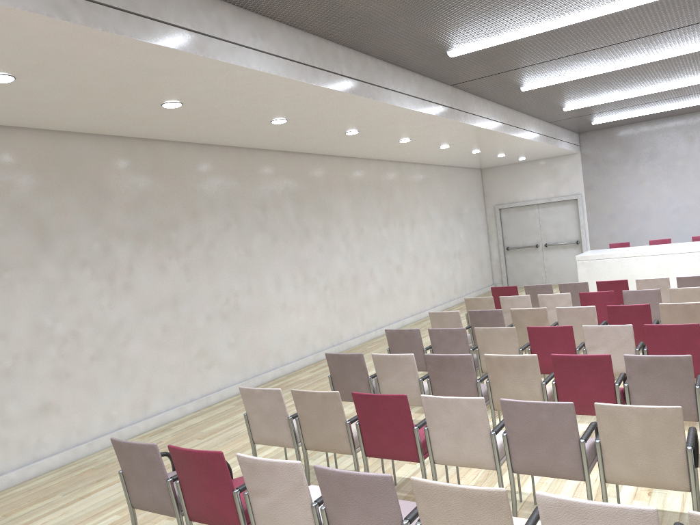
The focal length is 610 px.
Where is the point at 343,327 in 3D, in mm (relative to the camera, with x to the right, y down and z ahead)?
(-117, 1155, 10931)

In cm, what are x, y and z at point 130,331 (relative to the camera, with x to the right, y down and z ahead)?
(-259, 81, 714)

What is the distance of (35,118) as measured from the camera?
5.90 metres

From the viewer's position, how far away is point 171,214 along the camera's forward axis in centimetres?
780

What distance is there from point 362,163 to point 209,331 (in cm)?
520

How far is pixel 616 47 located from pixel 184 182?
585cm

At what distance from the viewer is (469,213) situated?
16.5m

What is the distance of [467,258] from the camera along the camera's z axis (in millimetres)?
16139

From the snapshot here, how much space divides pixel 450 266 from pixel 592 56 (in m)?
7.69

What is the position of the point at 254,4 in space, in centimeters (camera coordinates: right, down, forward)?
(-79, -214, 501)

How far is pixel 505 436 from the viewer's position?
3829 millimetres

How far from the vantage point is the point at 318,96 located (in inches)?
251

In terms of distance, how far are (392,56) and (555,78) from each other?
3.42 meters

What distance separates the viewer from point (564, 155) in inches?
641

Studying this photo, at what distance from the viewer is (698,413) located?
4370 mm

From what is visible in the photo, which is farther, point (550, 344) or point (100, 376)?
point (100, 376)

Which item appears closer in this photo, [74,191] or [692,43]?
[74,191]

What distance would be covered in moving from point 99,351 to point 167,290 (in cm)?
119

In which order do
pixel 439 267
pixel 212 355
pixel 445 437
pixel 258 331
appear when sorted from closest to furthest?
pixel 445 437, pixel 212 355, pixel 258 331, pixel 439 267

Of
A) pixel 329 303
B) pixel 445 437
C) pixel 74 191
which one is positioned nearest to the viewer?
pixel 445 437

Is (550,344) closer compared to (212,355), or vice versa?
(550,344)

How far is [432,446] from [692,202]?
13.5 m

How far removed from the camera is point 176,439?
6721mm
